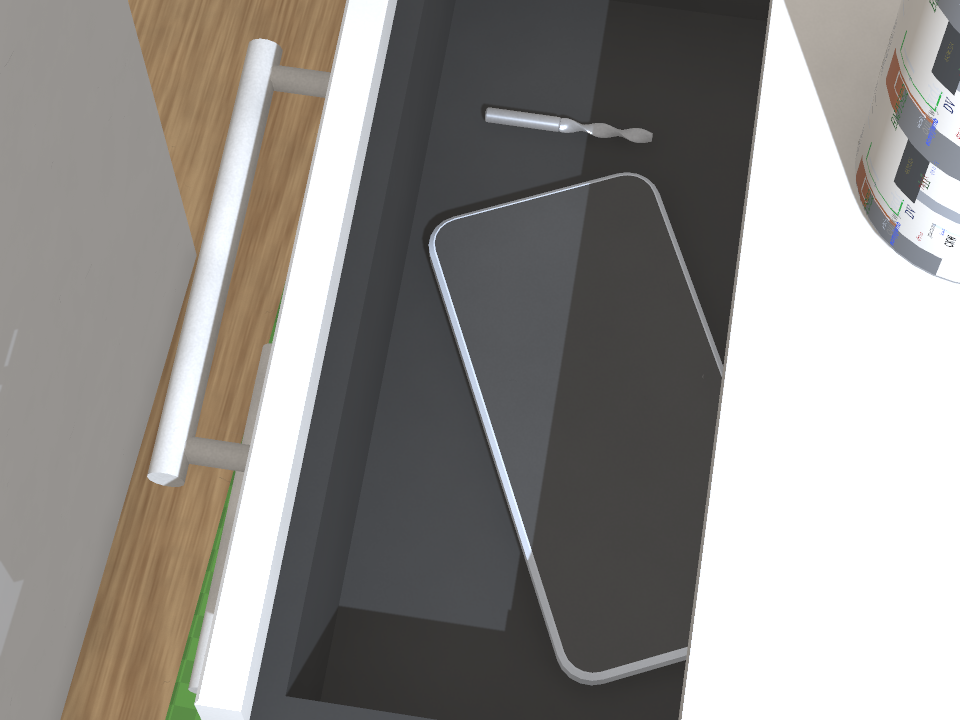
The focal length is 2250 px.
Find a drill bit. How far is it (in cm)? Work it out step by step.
Location: (563, 125)
Edges: (485, 114), (651, 137)
Apparent size = sqrt((651 - 485)^2 + (137 - 114)^2) = 168 px
Physical size: about 5.5 cm
Distance from the camera = focal length * physical size / apparent size = 2250 * 5.5 / 168 = 73.7 cm
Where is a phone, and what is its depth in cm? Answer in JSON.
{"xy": [591, 408], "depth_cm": 69.2}
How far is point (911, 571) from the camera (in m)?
0.559
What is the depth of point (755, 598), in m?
0.556
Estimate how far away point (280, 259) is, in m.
2.248
